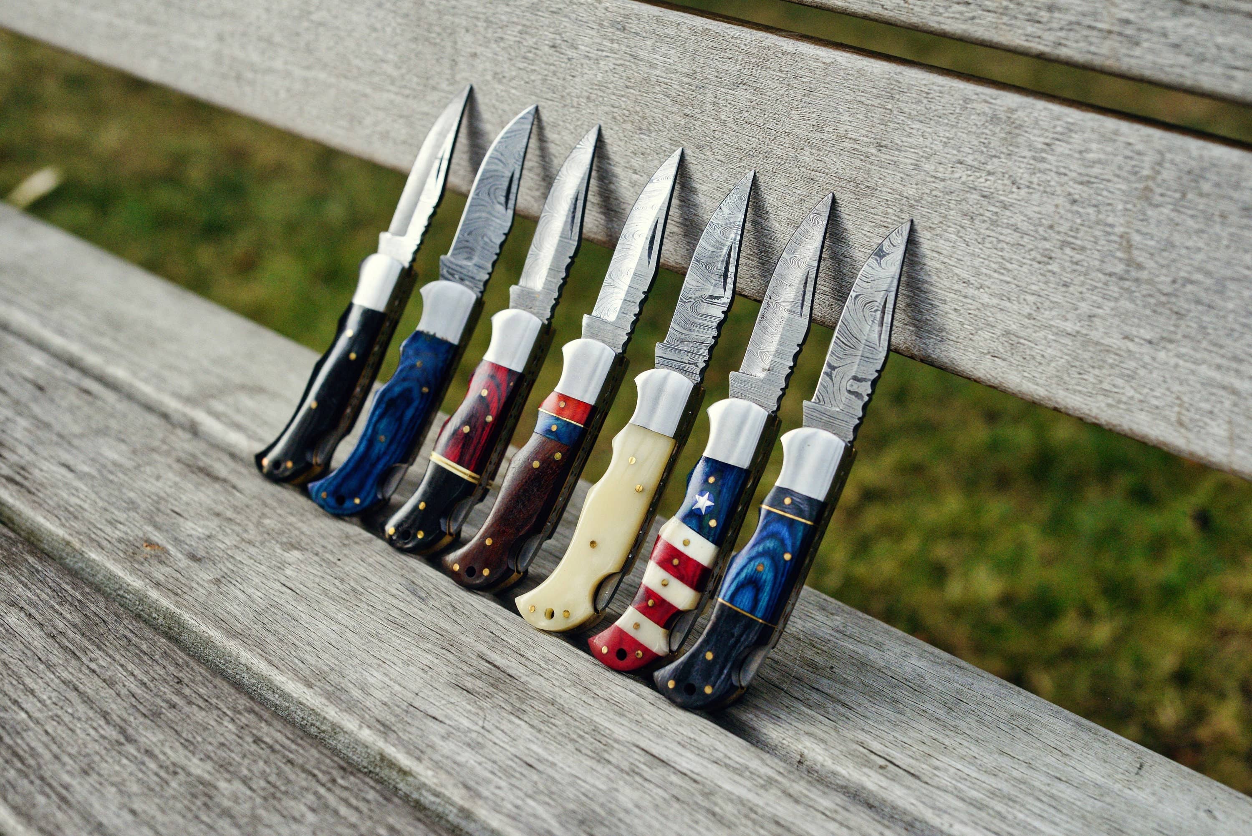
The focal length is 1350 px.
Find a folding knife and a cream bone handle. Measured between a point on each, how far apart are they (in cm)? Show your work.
Folding knife: pixel (796, 499), depth ≈ 40.2 cm
Cream bone handle: pixel (615, 507), depth ≈ 42.3 cm
Offset across the image ≈ 5.4 cm
Depth offset = 42.3 - 40.2 = 2.1 cm
Distance = √(offset across the image² + depth offset²) = √(5.4² + 2.1²) = 5.8 cm
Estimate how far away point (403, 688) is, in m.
0.39
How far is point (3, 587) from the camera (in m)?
0.41
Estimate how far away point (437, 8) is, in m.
0.52
